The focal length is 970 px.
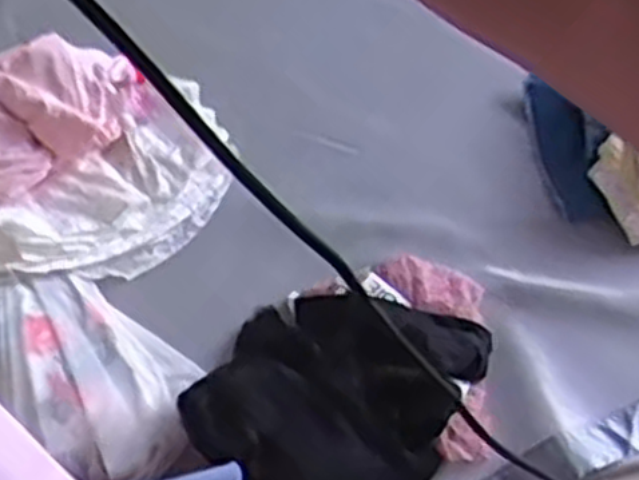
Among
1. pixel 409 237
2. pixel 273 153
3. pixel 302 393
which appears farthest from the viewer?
pixel 273 153

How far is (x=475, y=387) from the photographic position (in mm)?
1082

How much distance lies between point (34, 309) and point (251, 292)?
0.265 m

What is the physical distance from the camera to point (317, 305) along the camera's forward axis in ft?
3.763

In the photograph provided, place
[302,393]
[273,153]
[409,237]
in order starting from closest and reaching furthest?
[302,393], [409,237], [273,153]

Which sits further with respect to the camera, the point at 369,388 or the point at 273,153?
the point at 273,153

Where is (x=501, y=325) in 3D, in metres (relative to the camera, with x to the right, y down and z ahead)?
(0.212, 0.100, 1.137)

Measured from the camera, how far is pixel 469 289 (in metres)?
1.152

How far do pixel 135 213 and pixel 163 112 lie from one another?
0.152 meters

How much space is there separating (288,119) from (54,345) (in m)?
0.453

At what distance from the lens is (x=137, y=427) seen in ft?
3.342

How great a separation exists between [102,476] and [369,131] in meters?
0.561

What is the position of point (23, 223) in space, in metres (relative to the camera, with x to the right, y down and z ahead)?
(-0.360, -0.020, 1.158)

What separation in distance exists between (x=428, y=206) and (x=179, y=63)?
1.276 feet

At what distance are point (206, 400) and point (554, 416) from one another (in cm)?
39.1

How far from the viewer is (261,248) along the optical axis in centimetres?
120.5

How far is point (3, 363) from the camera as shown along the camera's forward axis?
3.456 feet

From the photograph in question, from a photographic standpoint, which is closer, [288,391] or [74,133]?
[288,391]

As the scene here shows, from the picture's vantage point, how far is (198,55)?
130.5cm

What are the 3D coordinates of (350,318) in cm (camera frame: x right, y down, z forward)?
(3.6, 9.1, 111.2)

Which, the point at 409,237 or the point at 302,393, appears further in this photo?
the point at 409,237

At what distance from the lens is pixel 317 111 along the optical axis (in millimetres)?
1292

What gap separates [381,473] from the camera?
1.015 metres
